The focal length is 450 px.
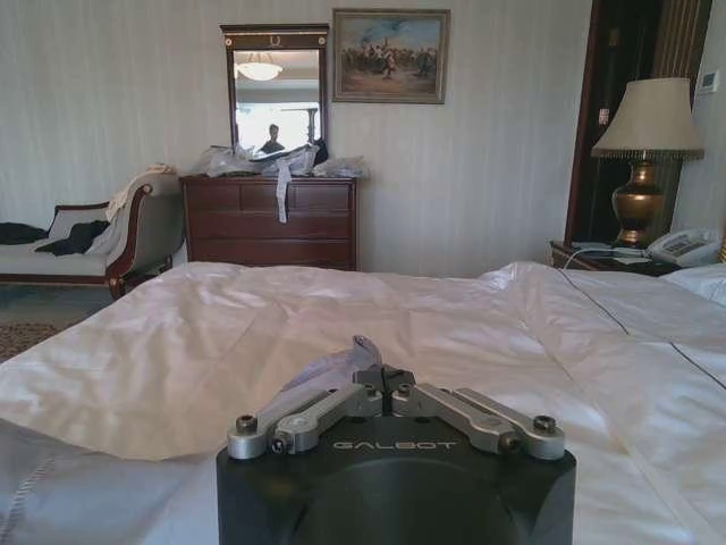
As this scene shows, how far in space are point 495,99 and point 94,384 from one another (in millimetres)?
3196

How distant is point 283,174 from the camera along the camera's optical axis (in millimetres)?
2865

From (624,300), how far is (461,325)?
1.341 ft

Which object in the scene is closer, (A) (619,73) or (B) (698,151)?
(B) (698,151)

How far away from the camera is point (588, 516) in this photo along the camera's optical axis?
0.464 meters

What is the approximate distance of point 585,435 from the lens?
60.9cm

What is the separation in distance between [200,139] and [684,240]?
308.9 centimetres

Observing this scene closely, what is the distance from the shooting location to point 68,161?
3.427m

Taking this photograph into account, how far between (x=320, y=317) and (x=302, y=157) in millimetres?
2071

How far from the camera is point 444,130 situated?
10.710 feet

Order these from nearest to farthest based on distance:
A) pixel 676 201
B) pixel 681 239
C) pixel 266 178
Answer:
pixel 681 239
pixel 676 201
pixel 266 178

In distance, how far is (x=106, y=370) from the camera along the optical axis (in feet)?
2.581

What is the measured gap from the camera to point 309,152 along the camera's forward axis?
9.676 ft

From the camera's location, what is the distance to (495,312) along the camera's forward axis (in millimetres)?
1147

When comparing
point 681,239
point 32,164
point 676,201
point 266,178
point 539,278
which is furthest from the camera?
point 32,164

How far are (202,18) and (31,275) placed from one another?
2.111 meters

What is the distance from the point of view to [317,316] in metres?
1.085

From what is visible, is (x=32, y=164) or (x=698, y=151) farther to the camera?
(x=32, y=164)

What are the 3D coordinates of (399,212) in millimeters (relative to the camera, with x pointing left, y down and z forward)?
(-328, -480, 3427)

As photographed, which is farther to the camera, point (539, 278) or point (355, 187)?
point (355, 187)

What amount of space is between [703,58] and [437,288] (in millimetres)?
1751

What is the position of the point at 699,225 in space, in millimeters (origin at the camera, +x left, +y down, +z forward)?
(-1537, -224, 1973)

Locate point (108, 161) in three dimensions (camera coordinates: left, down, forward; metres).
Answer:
(1.926, -0.878, 3.412)
